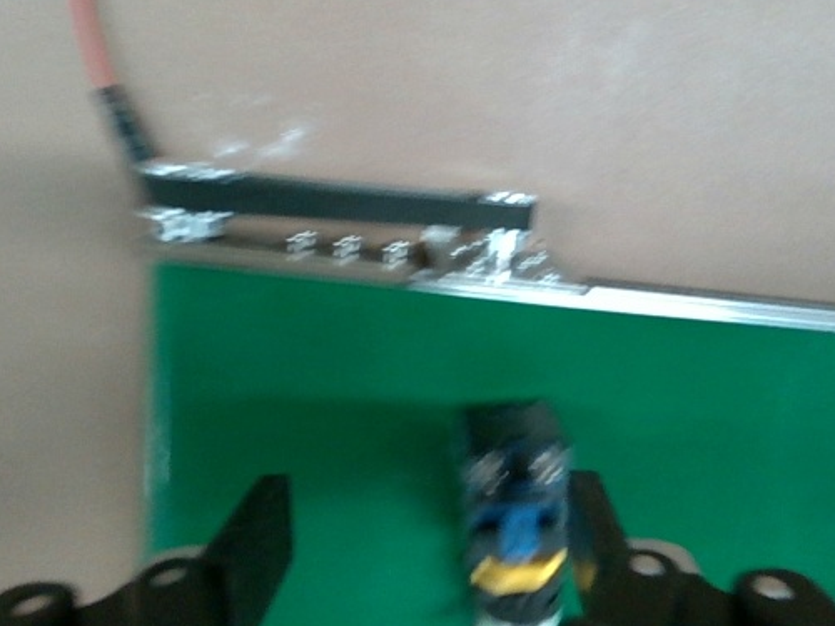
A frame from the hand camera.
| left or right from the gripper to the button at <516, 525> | right |
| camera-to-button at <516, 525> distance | 19 cm |
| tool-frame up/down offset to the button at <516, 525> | 2 cm down |
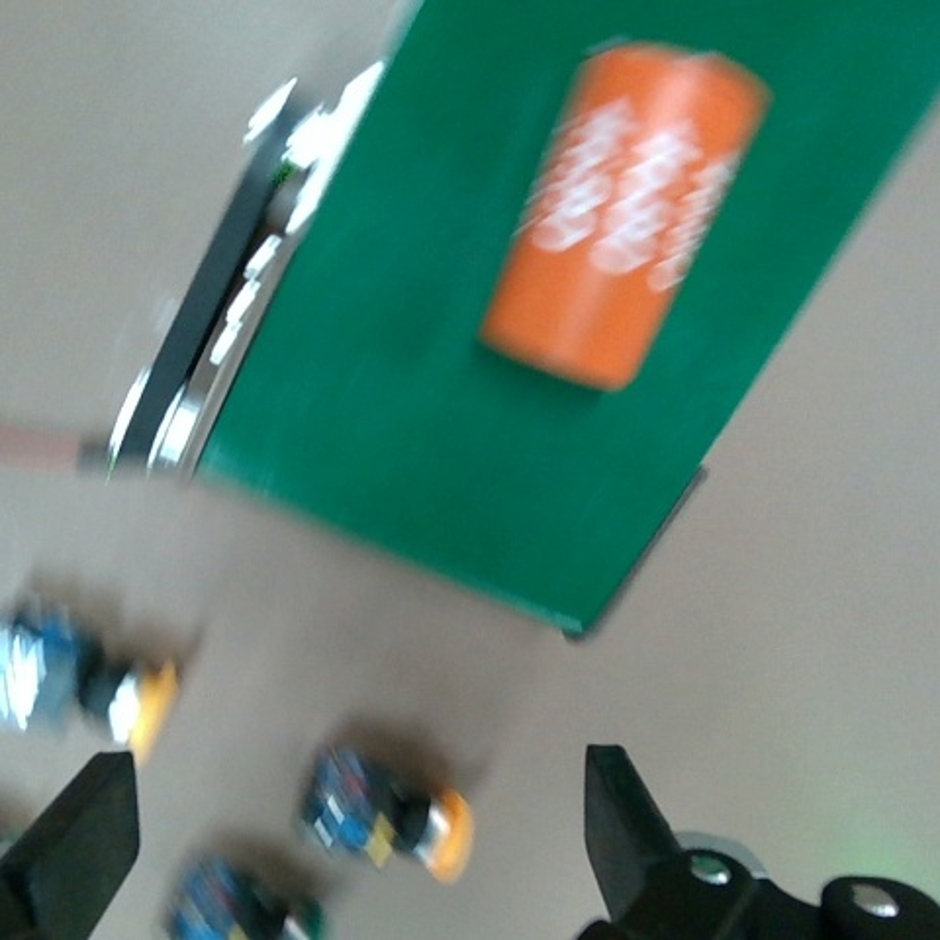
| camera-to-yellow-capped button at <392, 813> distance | 35 cm |
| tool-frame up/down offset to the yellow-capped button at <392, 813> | 11 cm down |
